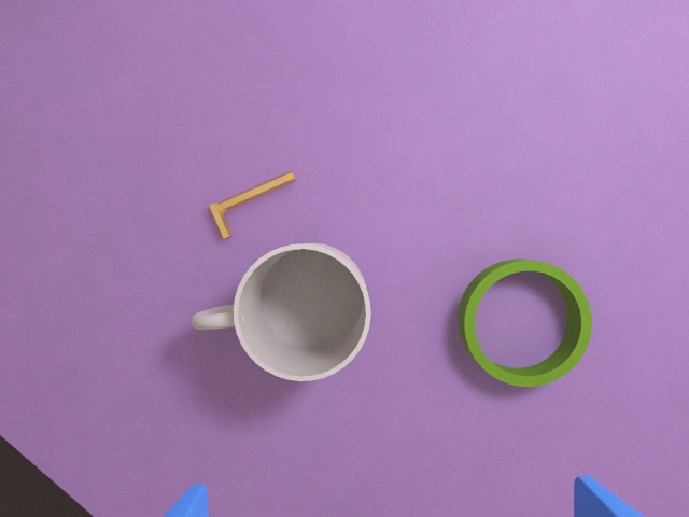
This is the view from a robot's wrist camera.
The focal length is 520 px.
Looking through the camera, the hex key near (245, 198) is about 38.8 cm away.
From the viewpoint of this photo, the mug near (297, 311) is 39.4 cm away.
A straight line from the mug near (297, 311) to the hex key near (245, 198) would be 9.3 cm long.
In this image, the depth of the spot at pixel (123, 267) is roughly 39.9 cm.
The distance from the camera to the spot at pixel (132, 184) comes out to 39.7 cm.
